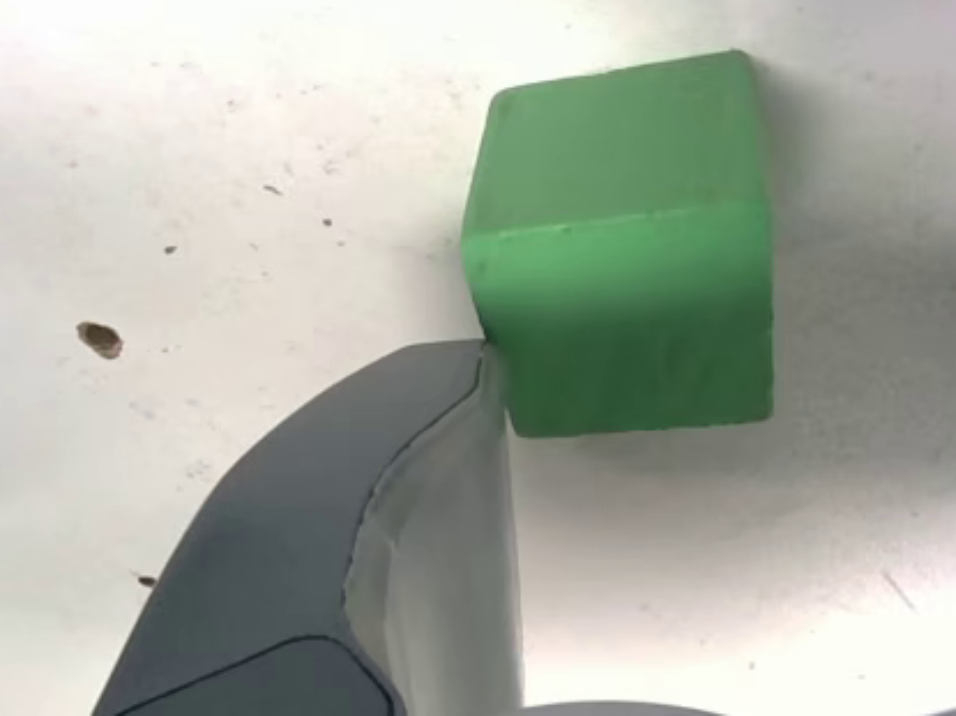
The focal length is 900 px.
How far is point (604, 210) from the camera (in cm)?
10.8
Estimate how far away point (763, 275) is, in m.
0.107
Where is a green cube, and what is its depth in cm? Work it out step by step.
Location: (618, 259)
Edge pixels: (464, 260), (767, 234)
Size in the image = √((767 − 464)² + (260 − 234)²) = 304 px
True size ≈ 3.7 cm
Depth = focal length × true size / size in the image = 900 × 3.7 / 304 = 11.0 cm
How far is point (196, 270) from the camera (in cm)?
17.6
